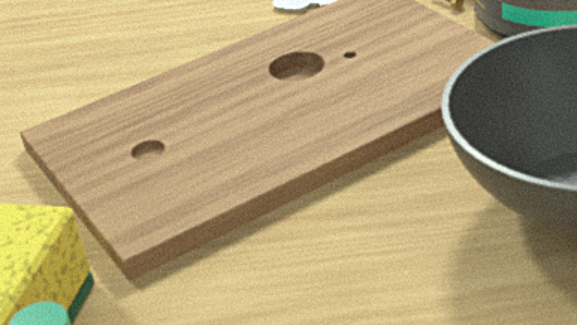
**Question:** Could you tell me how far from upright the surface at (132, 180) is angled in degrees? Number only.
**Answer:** 90

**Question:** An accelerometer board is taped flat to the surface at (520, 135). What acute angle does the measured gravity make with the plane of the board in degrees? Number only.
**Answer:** 45

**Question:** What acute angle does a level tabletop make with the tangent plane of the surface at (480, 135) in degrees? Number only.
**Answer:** 53

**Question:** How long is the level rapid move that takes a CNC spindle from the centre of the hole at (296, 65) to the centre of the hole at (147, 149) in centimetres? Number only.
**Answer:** 8.6

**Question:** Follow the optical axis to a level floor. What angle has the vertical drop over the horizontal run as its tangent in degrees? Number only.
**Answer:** 35

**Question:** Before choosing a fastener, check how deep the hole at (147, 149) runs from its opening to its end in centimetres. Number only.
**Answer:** 0.4

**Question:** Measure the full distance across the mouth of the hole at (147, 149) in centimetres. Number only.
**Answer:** 1.5

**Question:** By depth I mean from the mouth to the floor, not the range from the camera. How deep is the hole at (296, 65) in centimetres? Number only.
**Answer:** 0.9

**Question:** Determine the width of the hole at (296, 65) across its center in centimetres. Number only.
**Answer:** 2.7

